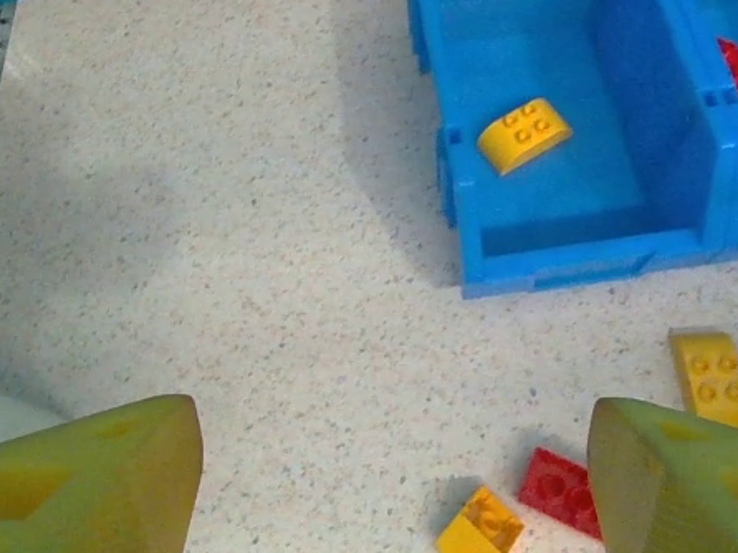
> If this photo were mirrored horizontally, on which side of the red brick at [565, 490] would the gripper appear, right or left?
right
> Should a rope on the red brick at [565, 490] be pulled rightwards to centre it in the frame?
no
